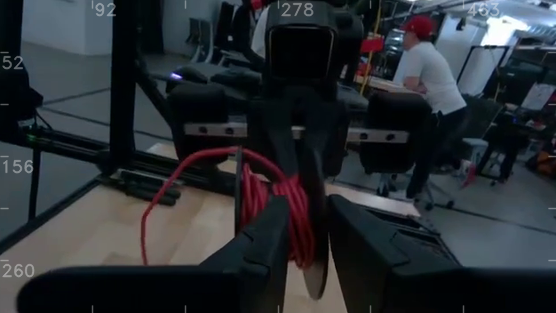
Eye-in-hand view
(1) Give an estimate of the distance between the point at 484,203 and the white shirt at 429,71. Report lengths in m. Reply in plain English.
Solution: About 1.98m apart.
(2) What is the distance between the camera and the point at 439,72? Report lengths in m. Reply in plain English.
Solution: About 2.35m from the camera.
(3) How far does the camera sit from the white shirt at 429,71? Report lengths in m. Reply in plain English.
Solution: Somewhere near 2.37m.
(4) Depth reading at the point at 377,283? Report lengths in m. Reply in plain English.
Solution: It's roughly 0.06m from the lens.
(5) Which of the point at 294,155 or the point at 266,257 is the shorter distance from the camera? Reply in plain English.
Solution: The point at 266,257 is closer to the camera.
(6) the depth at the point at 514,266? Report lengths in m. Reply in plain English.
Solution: Estimated at 2.26m.
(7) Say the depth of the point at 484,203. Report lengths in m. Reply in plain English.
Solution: Its depth is about 3.34m.
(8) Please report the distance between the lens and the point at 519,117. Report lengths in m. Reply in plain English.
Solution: I'd estimate 3.71m.
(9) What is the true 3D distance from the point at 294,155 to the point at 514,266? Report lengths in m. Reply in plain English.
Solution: Straight line: 2.94m.
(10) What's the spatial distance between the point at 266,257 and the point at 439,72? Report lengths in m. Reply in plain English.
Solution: Around 2.74m.
